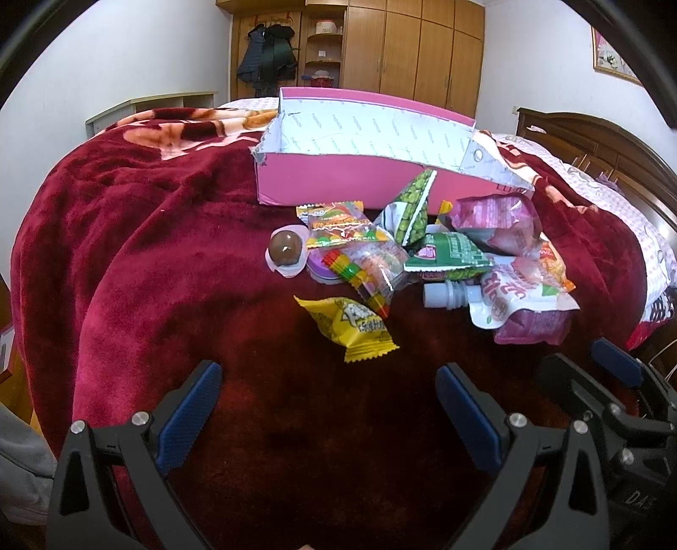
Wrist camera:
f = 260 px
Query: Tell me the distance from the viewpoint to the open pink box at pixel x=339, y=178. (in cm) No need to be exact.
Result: 19 cm
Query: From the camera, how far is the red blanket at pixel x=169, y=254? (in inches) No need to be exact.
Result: 6 in
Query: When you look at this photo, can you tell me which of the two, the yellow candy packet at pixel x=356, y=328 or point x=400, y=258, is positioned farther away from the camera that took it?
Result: point x=400, y=258
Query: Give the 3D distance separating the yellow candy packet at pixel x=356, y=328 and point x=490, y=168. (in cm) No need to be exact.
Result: 31 cm
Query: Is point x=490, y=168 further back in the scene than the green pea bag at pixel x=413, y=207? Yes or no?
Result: yes
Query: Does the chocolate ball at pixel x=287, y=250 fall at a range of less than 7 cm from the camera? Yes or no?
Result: no
